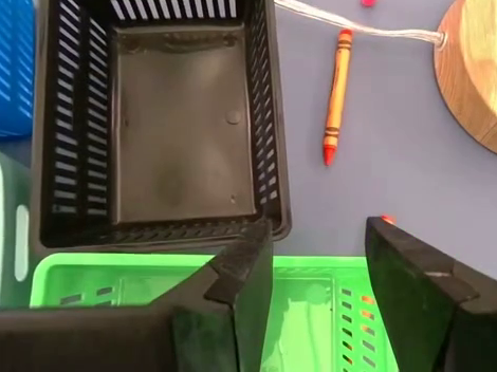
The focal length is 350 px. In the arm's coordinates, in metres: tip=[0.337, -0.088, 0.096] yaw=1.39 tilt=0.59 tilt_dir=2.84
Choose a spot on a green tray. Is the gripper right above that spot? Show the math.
Green tray: pixel (325, 336)
Going straight down, the gripper lands at: (289, 249)
Error right in the picture ≈ 0.020 m
Error up in the picture ≈ -0.049 m
Picture right, in the arm's axes = (cos(yaw), sin(yaw)) = (cos(1.39), sin(1.39)) = (0.180, 0.984)
Picture up, in the arm's axes = (-sin(yaw), cos(yaw)) = (-0.984, 0.180)
Move = error right × picture right + error up × picture up = 0.020 × (0.180, 0.984) + (-0.049) × (-0.984, 0.180) = (0.052, 0.011) m
New position = tip + move = (0.337, -0.088) + (0.052, 0.011) = (0.389, -0.077) m
Distance to move = √(0.052² + 0.011²) = 0.053 m
Lined up (within 0.02 m)? 0.053 ≥ 0.02, so no
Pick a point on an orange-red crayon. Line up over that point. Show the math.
Orange-red crayon: pixel (334, 117)
Going straight down, the gripper lands at: (289, 249)
Error right in the picture ≈ 0.027 m
Error up in the picture ≈ 0.081 m
Picture right, in the arm's axes = (cos(yaw), sin(yaw)) = (cos(1.39), sin(1.39)) = (0.180, 0.984)
Picture up, in the arm's axes = (-sin(yaw), cos(yaw)) = (-0.984, 0.180)
Move = error right × picture right + error up × picture up = 0.027 × (0.180, 0.984) + 0.081 × (-0.984, 0.180) = (-0.075, 0.041) m
New position = tip + move = (0.337, -0.088) + (-0.075, 0.041) = (0.262, -0.047) m
Distance to move = √((-0.075)² + 0.041²) = 0.085 m
Lined up before moving (within 0.02 m)? 0.085 ≥ 0.02, so no
